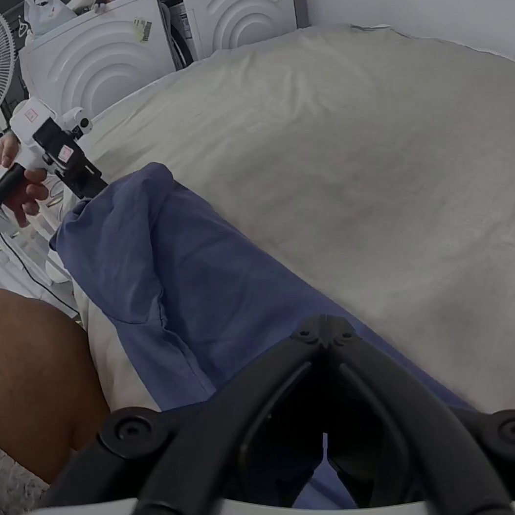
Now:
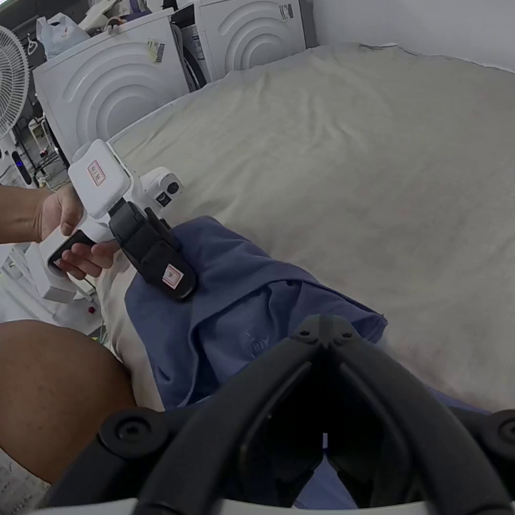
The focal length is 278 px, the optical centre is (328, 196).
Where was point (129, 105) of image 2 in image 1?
[114, 84]
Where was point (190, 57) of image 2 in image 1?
[177, 36]
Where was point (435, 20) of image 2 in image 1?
[429, 4]
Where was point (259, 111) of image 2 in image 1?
[241, 88]
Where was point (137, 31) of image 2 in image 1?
[124, 9]
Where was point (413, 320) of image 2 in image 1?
[384, 307]
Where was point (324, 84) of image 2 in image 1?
[311, 62]
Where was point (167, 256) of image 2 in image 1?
moved
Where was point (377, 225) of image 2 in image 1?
[352, 203]
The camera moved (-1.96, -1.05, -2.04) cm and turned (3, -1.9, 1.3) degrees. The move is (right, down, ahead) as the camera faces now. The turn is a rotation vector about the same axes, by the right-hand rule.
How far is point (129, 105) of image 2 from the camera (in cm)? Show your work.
In image 1: (114, 84)
Lens distortion: too large to triangulate
Estimated depth ≈ 81.6 cm
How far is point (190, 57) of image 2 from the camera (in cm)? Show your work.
In image 1: (177, 36)
Lens distortion: too large to triangulate
Estimated depth ≈ 97.1 cm
